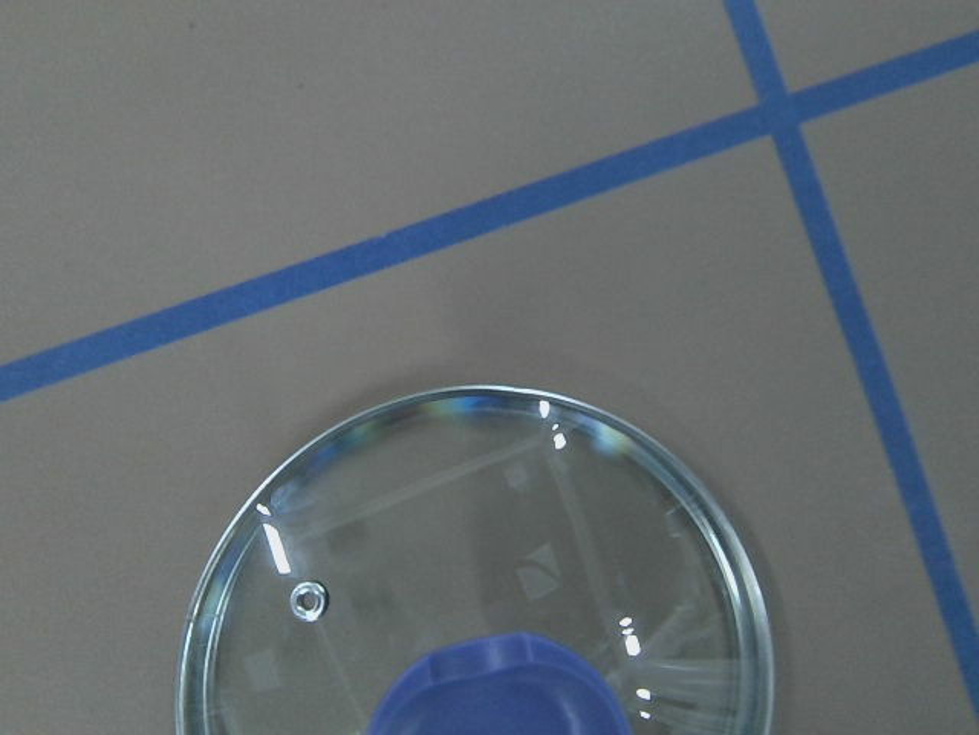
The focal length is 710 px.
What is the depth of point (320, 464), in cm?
21.2
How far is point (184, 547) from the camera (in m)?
0.209
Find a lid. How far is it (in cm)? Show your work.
Position in the image: (481, 529)
Endpoints: (210, 560), (747, 560)
Apparent size = 747 - 210 = 537 px
Physical size: about 16.1 cm
Depth = focal length * physical size / apparent size = 710 * 16.1 / 537 = 21.3 cm
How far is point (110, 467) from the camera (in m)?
0.208
